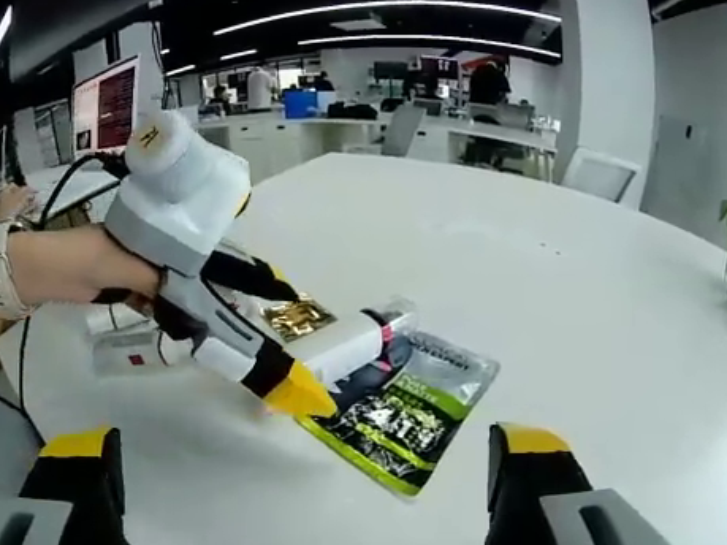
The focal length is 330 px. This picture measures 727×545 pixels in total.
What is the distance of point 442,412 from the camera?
0.250 meters

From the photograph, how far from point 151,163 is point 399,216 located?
0.529 m

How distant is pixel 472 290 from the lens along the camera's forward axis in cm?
41.0

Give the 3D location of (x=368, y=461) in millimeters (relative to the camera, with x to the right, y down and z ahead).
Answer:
(8, 134, 212)

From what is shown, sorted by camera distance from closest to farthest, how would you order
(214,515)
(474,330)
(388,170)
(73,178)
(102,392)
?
1. (214,515)
2. (102,392)
3. (474,330)
4. (73,178)
5. (388,170)

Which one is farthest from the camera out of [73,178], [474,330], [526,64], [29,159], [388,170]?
[526,64]

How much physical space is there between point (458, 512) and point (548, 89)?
6.521m

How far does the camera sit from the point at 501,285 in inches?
16.62

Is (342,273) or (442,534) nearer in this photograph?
(442,534)

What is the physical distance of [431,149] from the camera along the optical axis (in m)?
2.270

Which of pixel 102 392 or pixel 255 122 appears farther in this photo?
pixel 255 122

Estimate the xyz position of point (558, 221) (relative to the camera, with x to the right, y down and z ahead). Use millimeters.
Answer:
(444, -116, 658)

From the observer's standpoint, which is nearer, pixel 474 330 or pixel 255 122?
pixel 474 330

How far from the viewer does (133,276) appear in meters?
0.149

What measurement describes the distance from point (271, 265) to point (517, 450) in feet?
1.364

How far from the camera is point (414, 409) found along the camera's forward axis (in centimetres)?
25.2

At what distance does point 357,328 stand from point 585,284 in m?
0.380

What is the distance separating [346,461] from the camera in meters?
0.213

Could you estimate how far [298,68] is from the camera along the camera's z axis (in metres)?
5.170

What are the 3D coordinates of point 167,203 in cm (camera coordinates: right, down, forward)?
(-9.5, -3.5, 14.2)

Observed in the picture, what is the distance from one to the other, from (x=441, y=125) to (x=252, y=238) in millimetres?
2221

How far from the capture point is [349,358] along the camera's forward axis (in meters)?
0.272

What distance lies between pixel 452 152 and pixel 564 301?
234.0 cm
